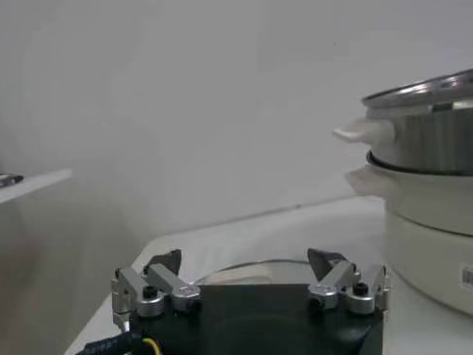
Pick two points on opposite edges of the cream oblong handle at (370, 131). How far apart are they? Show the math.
True size ~ 6.8 cm
Endpoints: (333, 130), (395, 133)
Apparent size = sqrt((395 - 333)**2 + (133 - 130)**2) = 62 px
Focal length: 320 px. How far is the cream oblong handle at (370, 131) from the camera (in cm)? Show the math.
Distance = focal length * true size / apparent size = 320 * 6.8 / 62 = 35.1 cm
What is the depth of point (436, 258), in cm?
30.5
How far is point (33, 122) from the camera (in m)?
0.733
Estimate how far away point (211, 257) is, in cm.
57.2
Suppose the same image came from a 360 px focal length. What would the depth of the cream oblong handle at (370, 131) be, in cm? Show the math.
Distance = focal length * true size / apparent size = 360 * 6.8 / 62 = 39.5 cm
